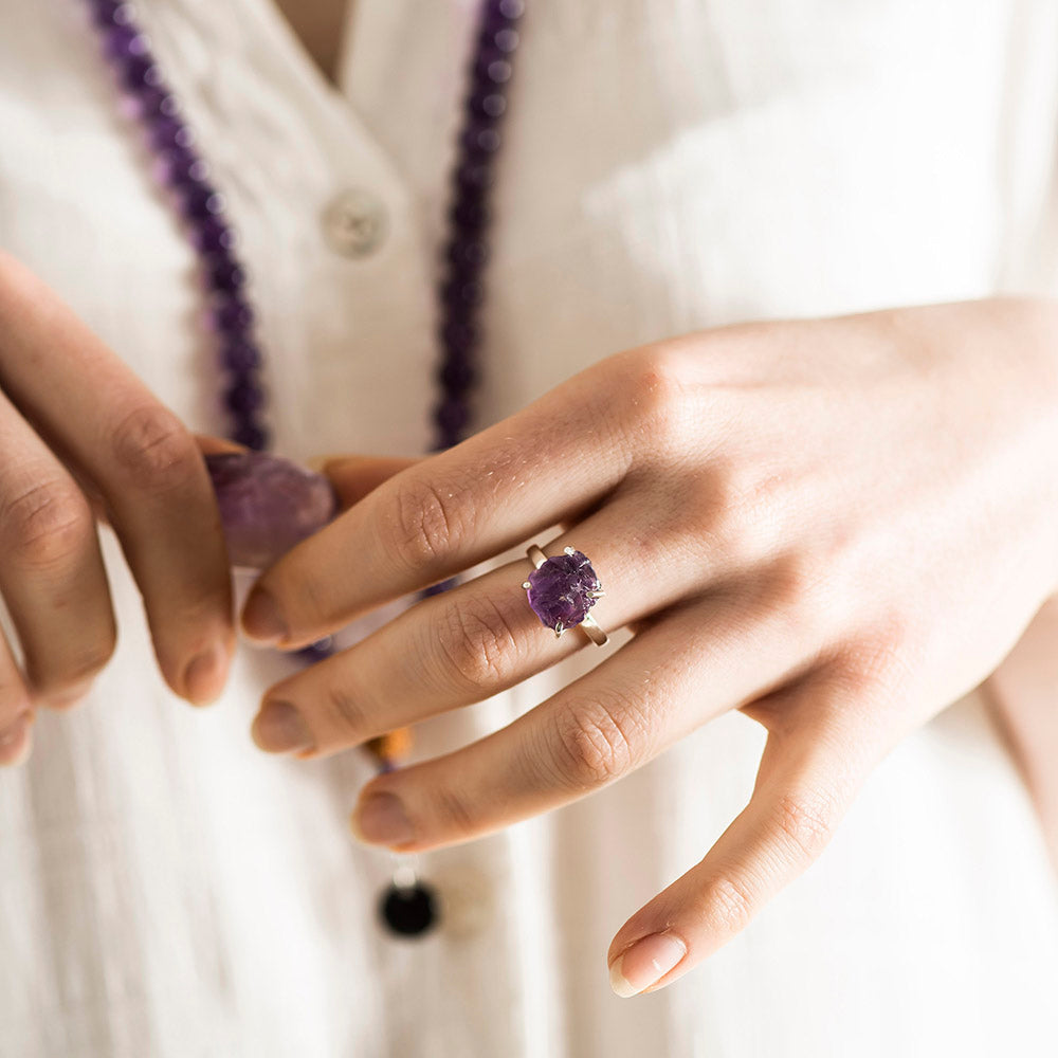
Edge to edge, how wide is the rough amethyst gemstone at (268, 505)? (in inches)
Close to 0.9 inches.

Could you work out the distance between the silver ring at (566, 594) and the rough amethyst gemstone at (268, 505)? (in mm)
67 millimetres or so.

